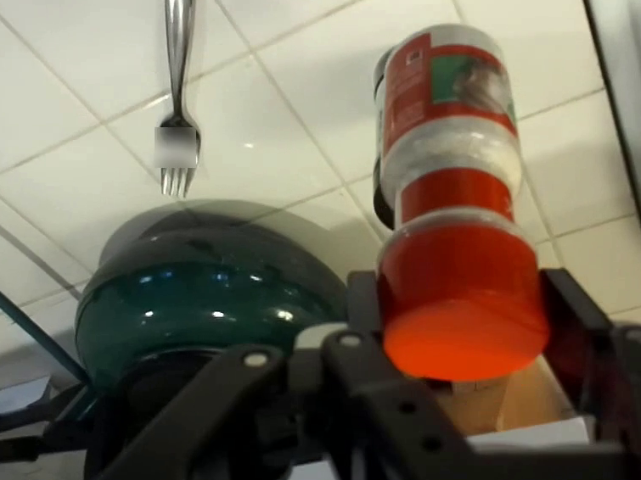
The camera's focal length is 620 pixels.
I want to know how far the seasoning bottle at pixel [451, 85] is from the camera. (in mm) 191
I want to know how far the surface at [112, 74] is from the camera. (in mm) 366
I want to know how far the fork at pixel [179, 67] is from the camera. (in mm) 348
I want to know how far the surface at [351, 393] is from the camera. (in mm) 103
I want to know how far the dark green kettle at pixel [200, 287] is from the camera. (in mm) 402
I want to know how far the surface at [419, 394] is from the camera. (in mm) 99
